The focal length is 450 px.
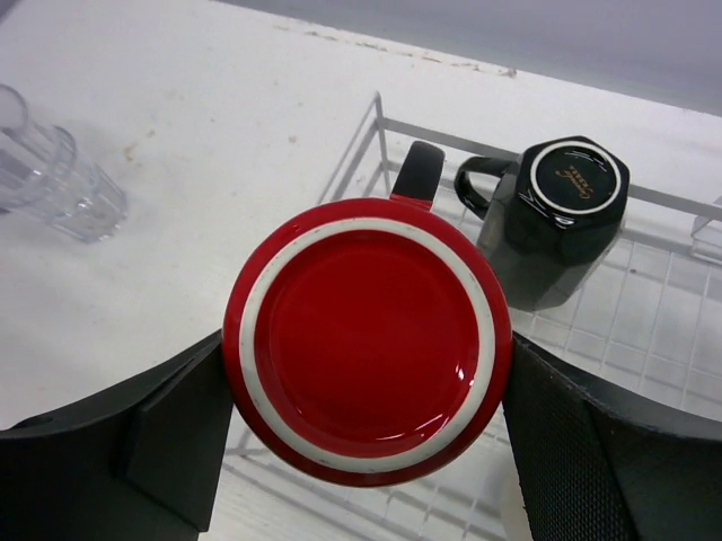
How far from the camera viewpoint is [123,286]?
417 mm

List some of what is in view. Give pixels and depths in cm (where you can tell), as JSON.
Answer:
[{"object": "red mug", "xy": [367, 339], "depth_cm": 12.3}, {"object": "white wire dish rack", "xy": [632, 329]}, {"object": "black-handled mug", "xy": [558, 214], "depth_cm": 22.9}, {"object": "clear glass", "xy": [44, 169]}]

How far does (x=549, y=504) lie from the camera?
0.335 ft

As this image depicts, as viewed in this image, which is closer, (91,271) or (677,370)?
(677,370)

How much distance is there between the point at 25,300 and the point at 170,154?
199 millimetres

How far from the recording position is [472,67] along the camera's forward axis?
0.469 m

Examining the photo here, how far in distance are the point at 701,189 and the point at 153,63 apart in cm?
59.3

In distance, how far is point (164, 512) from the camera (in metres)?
0.092

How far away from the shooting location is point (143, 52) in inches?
20.85

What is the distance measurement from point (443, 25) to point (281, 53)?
0.185 metres

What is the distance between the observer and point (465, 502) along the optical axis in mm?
323

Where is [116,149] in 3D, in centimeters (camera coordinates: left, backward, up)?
(27.6, -47.9, 14.0)

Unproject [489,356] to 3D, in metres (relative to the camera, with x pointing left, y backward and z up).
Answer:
(-0.032, -0.120, -0.021)

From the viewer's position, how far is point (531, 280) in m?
0.279

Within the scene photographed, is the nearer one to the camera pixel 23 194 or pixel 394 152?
pixel 23 194

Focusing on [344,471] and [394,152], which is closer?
[344,471]

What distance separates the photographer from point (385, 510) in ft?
1.076

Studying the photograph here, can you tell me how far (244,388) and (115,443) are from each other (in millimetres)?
48
